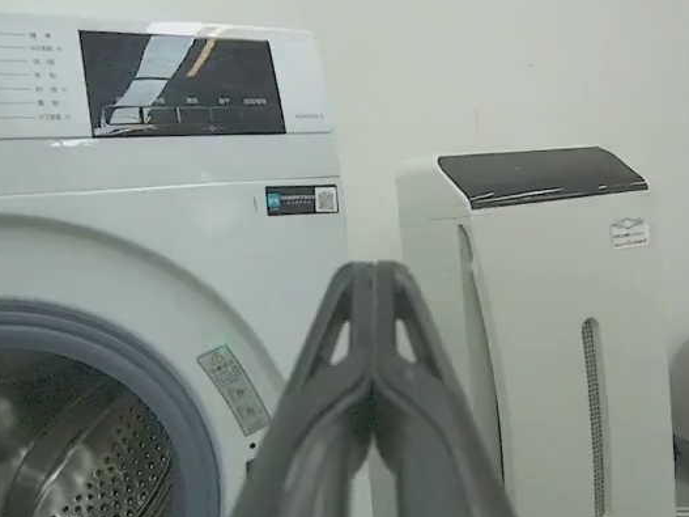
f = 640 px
Q: From where this photo was taken, how far away is pixel x=680, y=193? (Unit: feet) Number only.
A: 4.9
Q: What distance separates pixel x=676, y=415 from pixel x=527, y=13? (Unit: feet) Number only.
A: 3.2
Q: Tell me the distance from the viewpoint to pixel x=527, y=13. (Unit: feet) Number only.
A: 4.2
Q: Tell me the distance from the viewpoint to pixel x=468, y=47. (Unit: feet) Number only.
A: 4.0
Q: Which has the larger depth value, pixel x=687, y=187 or pixel x=272, y=233?
A: pixel x=687, y=187
Q: Give me the difference in range between pixel x=676, y=415 and pixel x=217, y=463, the first being farther. (Unit: feet) Number only.
A: 3.0
